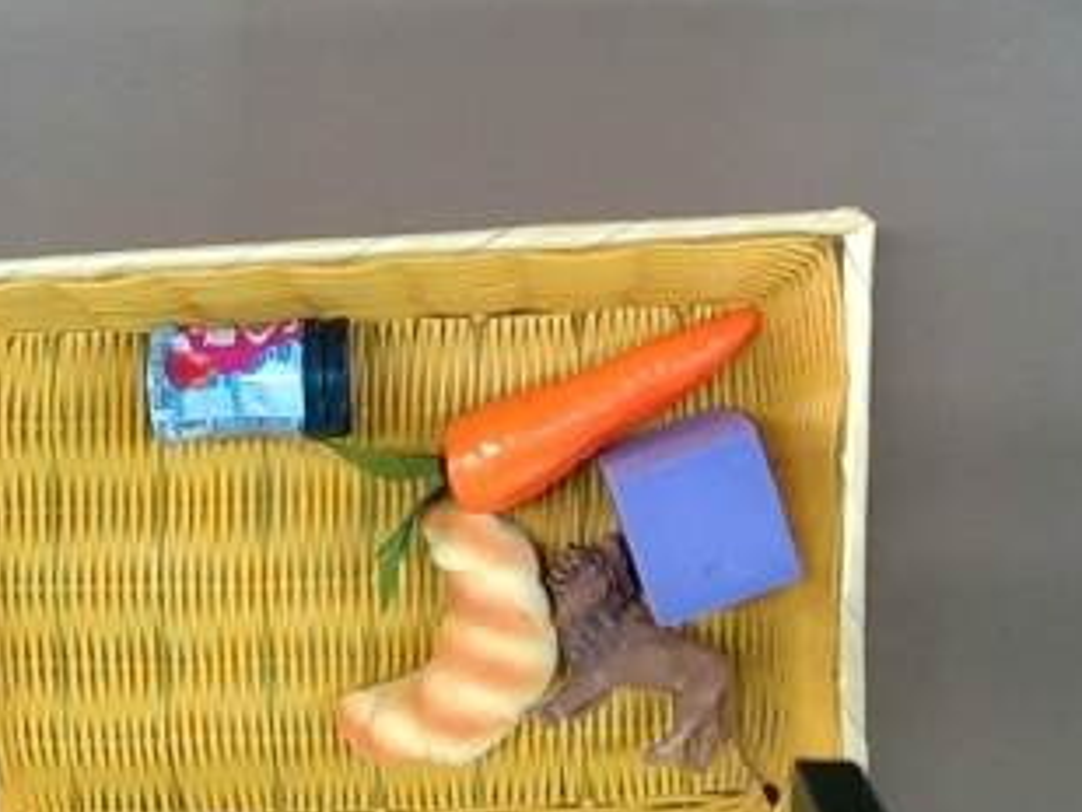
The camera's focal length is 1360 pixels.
Input: If the croissant and the purple block at 691,484 swapped places, which way would the croissant have to move across the image, right or left?
Output: Right
Input: After the croissant and the purple block at 691,484 trade places, the croissant ends up on which side of where it started in the image, left or right?
Output: Right
Input: Is the yellow basket at 124,614 neither left of the centre nor in the exact middle of the photo?
Output: No
Input: To push the yellow basket at 124,614 off the nearer of the photo's left and right edges, which side of it do I poke, left or right?
Output: Right
Input: Suppose the gripper picks items starting from the bottom of the frame and working up. Which of the croissant or the carrot does it pick second?
Output: The carrot
